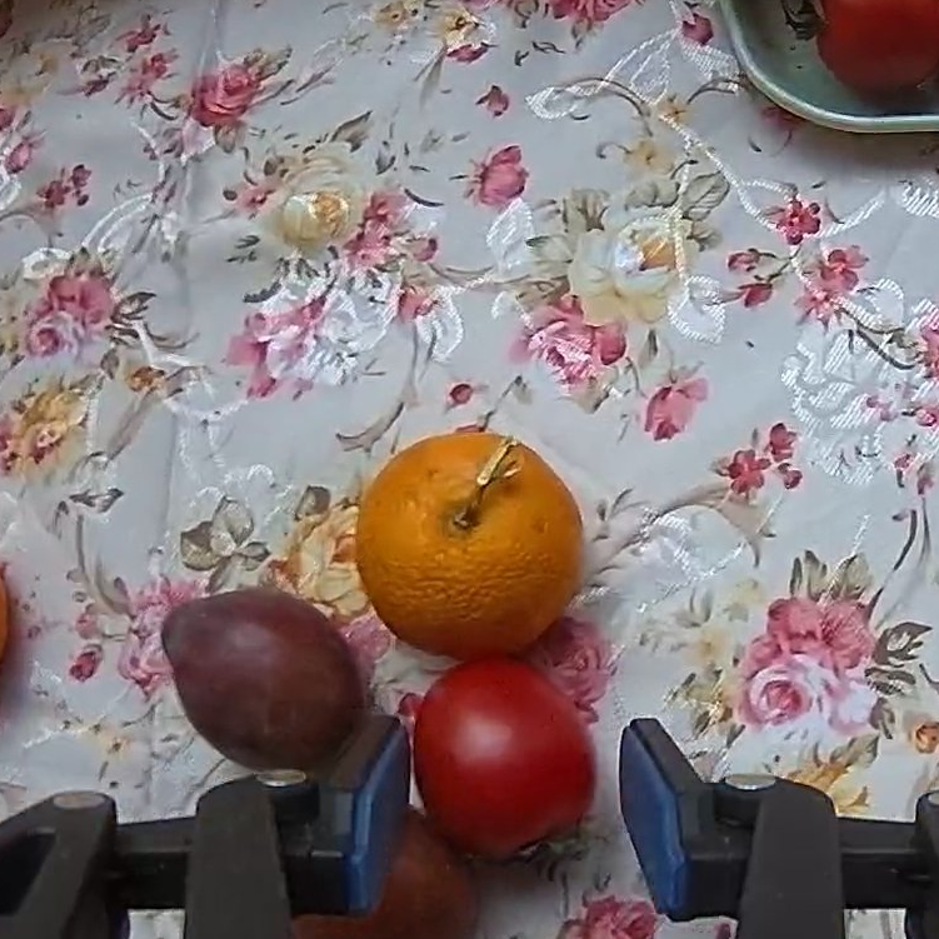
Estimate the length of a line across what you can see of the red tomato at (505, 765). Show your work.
Physical size ~ 3.6 cm
Opposite edges: (463, 664), (538, 844)
Size in pixels = sqrt((538 - 463)**2 + (844 - 664)**2) = 195 px
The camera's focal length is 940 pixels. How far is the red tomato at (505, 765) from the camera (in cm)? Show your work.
Depth = focal length * physical size / size in pixels = 940 * 3.6 / 195 = 17.4 cm
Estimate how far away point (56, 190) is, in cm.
23.5
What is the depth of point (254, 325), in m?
0.215
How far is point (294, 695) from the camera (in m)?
0.166
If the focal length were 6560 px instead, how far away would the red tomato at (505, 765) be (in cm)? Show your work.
Depth = focal length * physical size / size in pixels = 6560 * 3.6 / 195 = 121.1 cm
